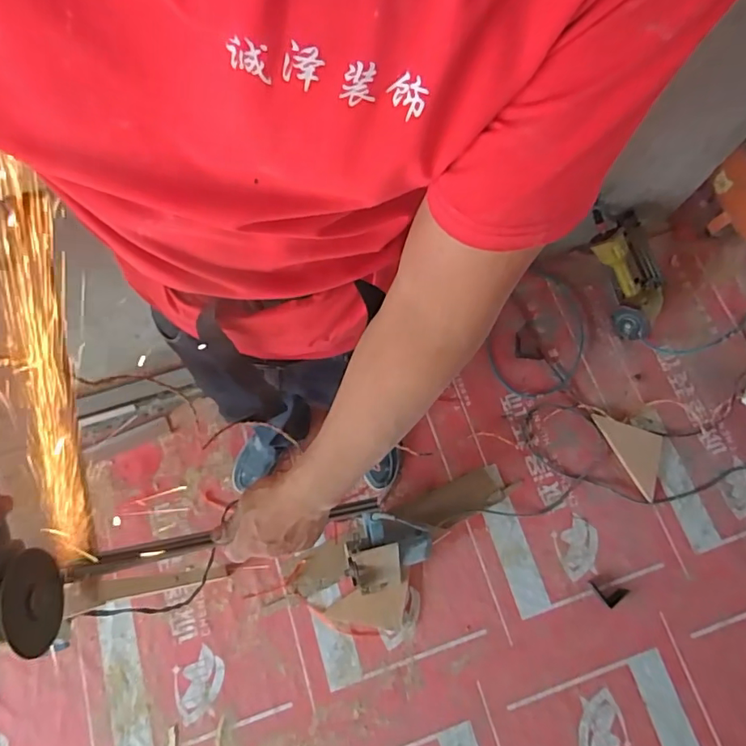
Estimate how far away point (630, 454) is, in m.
1.418
